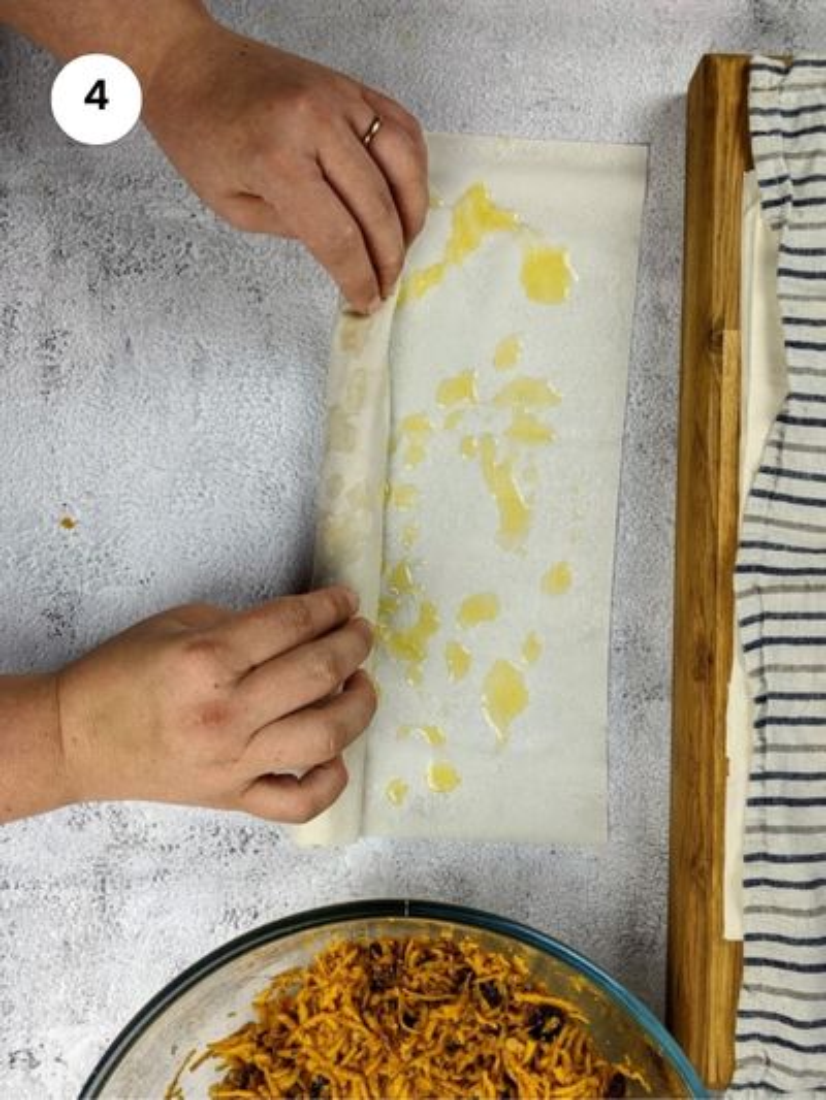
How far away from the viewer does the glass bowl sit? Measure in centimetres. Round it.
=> 82
